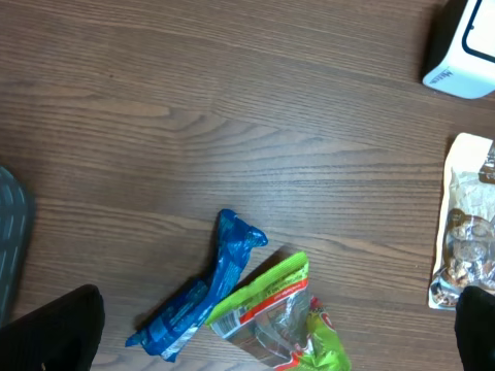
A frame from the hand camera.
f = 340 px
Input: What is the distance between the camera and the blue packet?
Output: That's 341 mm.
Input: Vertical misalignment, gripper frame, to the blue packet: how much and which way?
Output: Estimate: 215 mm down.
Input: left or right for the blue packet
Output: Left.
